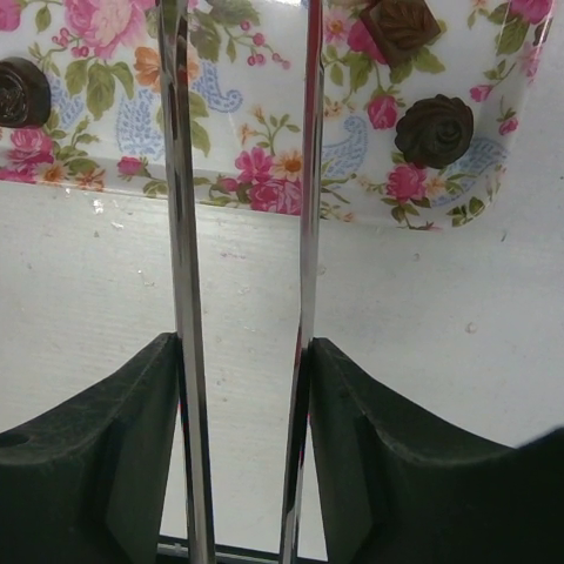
Suppose you trimmed away the right half of the picture. Would most of the flower-patterned tray at x=88, y=38 remain? Answer: yes
From the camera's view, is it false that the brown chocolate at x=434, y=129 is to the right of the gripper? Answer: no
If you swept your gaze across the photo from one side edge to the other, which edge, right or left, should you start from to reach the brown chocolate at x=434, y=129 as late as possible? Answer: left
In normalised coordinates running from -1 at the left edge to +1 at the right edge, is the flower-patterned tray at x=88, y=38's horizontal coordinate positive or negative? Answer: negative
